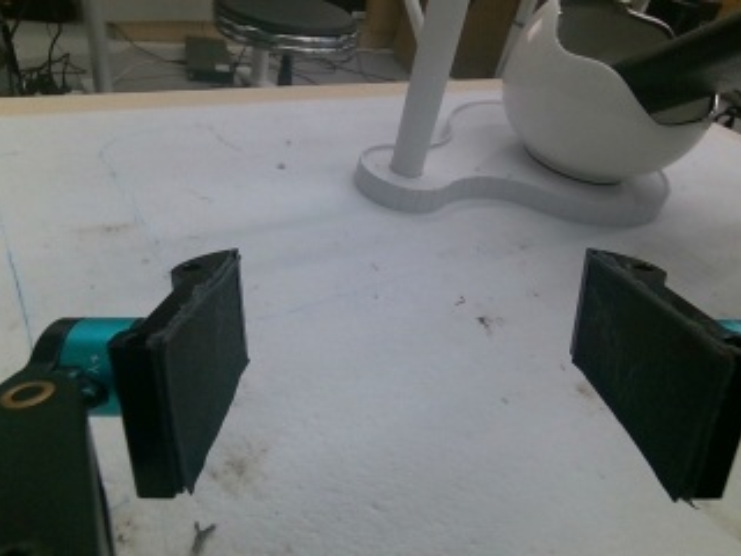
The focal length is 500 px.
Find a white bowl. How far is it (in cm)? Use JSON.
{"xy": [589, 133], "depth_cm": 30.1}
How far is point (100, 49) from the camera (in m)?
1.515
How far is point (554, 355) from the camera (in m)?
0.224
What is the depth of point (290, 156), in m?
0.320
